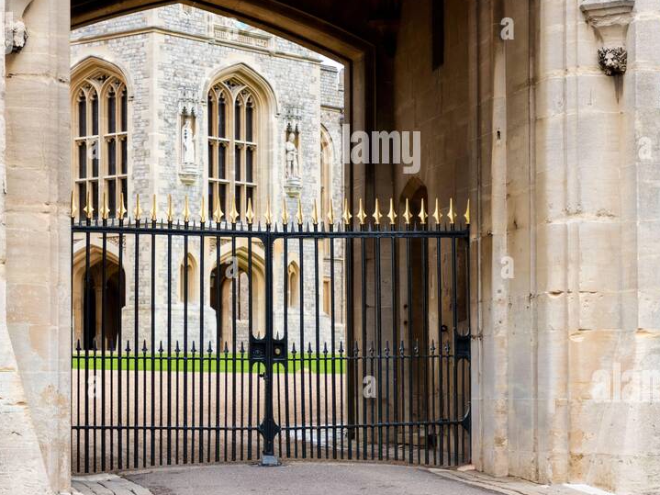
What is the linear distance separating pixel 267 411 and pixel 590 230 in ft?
10.3

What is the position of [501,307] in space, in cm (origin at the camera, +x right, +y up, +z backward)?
(129, -45, -1184)

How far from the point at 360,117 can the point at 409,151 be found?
1.22 meters

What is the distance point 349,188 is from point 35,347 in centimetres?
724

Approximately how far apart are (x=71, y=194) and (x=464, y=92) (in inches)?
165

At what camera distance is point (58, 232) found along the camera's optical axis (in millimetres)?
10405

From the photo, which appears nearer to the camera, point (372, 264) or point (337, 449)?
point (337, 449)

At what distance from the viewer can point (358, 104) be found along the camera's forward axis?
1658 cm

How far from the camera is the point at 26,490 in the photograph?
9.48 meters

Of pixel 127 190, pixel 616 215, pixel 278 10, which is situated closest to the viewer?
pixel 616 215

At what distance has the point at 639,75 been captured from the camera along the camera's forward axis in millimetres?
10819

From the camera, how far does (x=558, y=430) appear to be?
1104 cm

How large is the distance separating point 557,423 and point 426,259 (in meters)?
2.12

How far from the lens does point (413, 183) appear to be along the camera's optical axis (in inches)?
605

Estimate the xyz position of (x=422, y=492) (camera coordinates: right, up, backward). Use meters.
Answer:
(0.62, -1.64, -10.61)

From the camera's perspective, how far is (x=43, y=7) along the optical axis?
10292mm

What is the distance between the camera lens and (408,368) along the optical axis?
1512 cm

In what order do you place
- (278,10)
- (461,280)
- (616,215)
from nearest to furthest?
(616,215)
(461,280)
(278,10)

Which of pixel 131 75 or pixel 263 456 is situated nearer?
pixel 263 456

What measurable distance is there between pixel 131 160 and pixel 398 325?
2621 cm

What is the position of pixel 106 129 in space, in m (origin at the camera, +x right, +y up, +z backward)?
(-5.92, 3.13, -41.65)

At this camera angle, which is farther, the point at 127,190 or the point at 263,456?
the point at 127,190

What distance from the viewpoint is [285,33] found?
17056 mm
